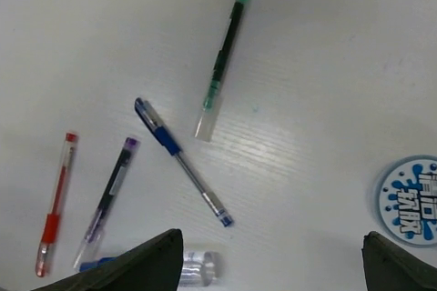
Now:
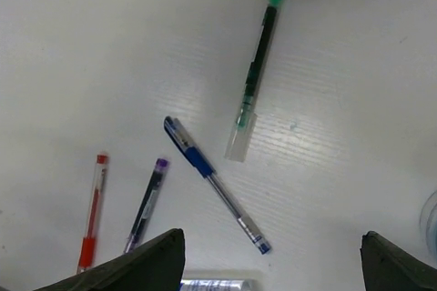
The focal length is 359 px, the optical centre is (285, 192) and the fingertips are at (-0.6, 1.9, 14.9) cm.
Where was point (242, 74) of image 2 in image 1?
[211, 62]
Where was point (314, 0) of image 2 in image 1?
out of view
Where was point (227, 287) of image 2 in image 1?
[190, 259]
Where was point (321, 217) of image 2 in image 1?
[281, 192]
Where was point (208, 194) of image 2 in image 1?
[174, 171]
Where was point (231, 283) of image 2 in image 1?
[194, 254]
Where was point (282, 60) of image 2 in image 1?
[247, 51]
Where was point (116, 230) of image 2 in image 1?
[81, 206]
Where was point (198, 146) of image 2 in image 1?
[166, 126]
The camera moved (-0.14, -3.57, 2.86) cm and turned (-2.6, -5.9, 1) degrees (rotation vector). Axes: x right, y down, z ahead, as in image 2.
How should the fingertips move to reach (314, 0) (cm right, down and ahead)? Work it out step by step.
In image 1: out of view, so can't triangulate
Depth ≈ 28.4 cm
Right of the camera ≈ 2.3 cm
Down from the camera ≈ -15.4 cm
From the fingertips = (right, down, depth) - fingertips = (2.3, -15.4, 28.4) - (-0.6, 1.9, 14.9) = (2.9, -17.3, 13.5) cm
Between the fingers? no
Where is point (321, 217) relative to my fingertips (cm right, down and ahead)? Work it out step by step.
In image 1: (281, 192)
Lens distortion: small
Corrected for the turn = (281, 192) rotated by (2.6, 5.9, -1) degrees = (318, 175)
Shift in y = 175 - 217 = -42 px
Pixels from centre = 175 - 192 = -17 px
Depth = (focal length * move down - pixels from centre * move ahead) / shift = (359 * (-3.57) - (-17) * 2.86) / (-42) = (-1281.63 - (-48.62)) / (-42) = -1233.01 / (-42) = 29.4 cm
Right of the camera = (x - centre x) * depth / focal length = (321 - 285) * 29.4 / 359 = 2.9 cm
Down from the camera = (y - centre y) * depth / focal length = (217 - 192) * 29.4 / 359 = 2.0 cm
From the fingertips = (right, down, depth) - fingertips = (2.9, 2.0, 29.4) - (-0.6, 1.9, 14.9) = (3.5, 0.1, 14.5) cm
Between the fingers? no
